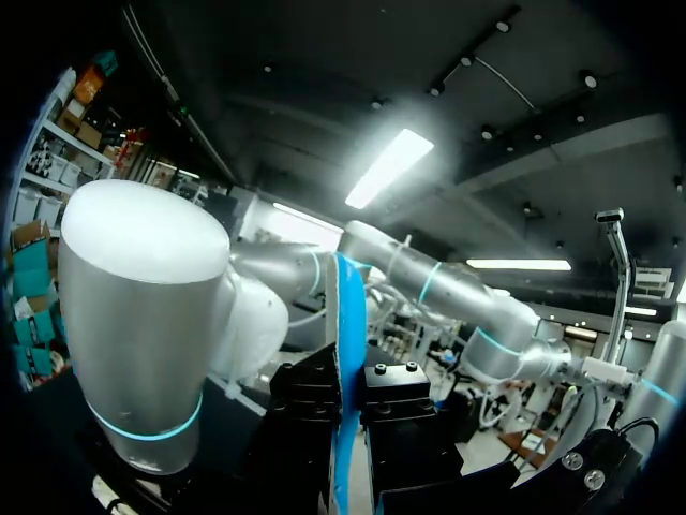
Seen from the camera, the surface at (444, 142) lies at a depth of two hundred ten centimetres.
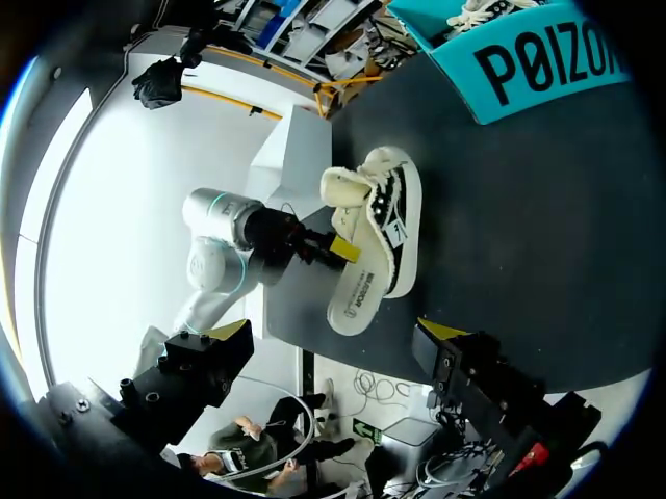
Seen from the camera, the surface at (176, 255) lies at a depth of one hundred twenty-nine centimetres.
